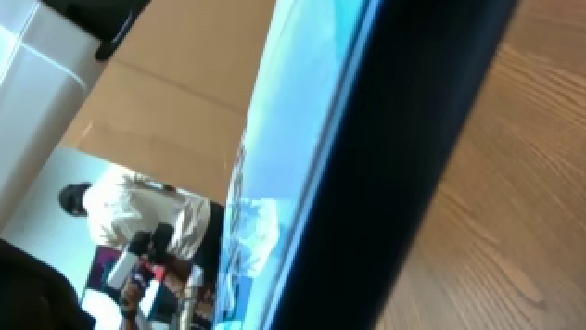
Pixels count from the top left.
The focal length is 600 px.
the point at (242, 73) z distance from camera: 90.4 cm
measured depth of the point at (568, 260): 47.2 cm
distance camera to the point at (227, 88): 90.9 cm
the point at (75, 143) depth estimate: 92.3 cm
the point at (266, 21) z distance from camera: 88.3 cm
depth of the point at (560, 234): 49.0 cm
the point at (75, 143)–the point at (560, 234) distance: 70.8 cm
